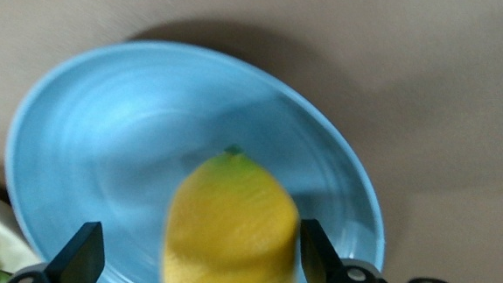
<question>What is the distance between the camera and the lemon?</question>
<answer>13.9 cm</answer>
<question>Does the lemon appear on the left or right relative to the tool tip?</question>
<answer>right</answer>
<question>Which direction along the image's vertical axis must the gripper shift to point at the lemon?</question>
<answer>up</answer>
